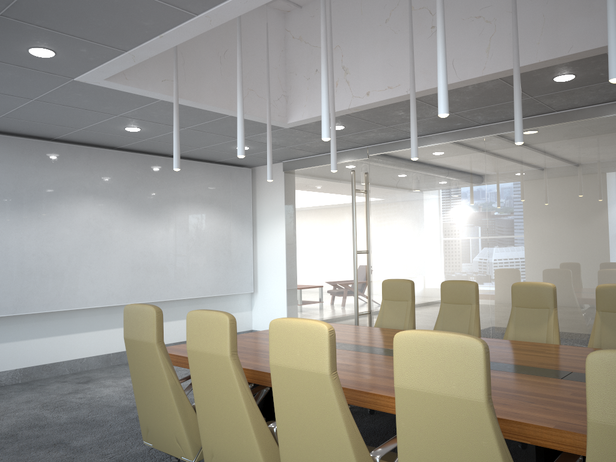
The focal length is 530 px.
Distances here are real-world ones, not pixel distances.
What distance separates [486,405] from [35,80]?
5093 millimetres

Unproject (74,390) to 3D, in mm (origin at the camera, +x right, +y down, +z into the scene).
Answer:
(-3078, 2101, 7044)

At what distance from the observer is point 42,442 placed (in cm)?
508

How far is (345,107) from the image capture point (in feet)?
21.4

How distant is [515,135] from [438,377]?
2875 mm

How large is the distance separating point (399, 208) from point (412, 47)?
366cm

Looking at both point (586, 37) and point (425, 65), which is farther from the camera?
point (425, 65)

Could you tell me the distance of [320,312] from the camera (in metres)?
9.58

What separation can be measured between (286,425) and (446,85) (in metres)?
2.33

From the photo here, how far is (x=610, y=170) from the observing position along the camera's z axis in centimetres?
652

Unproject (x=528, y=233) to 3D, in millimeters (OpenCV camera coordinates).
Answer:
(2962, 28, 7166)

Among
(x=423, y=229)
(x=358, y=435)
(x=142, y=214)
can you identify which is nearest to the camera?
(x=358, y=435)

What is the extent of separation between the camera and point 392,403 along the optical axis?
10.3 feet

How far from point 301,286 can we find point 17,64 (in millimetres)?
6211

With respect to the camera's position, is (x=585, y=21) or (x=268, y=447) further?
(x=585, y=21)

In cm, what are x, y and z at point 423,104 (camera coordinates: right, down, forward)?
(139, -152, 644)

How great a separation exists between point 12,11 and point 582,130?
20.7 ft

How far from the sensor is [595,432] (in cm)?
188

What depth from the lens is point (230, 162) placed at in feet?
33.5

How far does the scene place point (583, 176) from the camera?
22.1ft

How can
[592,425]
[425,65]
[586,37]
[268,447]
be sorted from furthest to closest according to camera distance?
[425,65] > [586,37] > [268,447] > [592,425]

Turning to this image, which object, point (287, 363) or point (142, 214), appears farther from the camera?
point (142, 214)

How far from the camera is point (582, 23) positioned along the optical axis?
4.76m
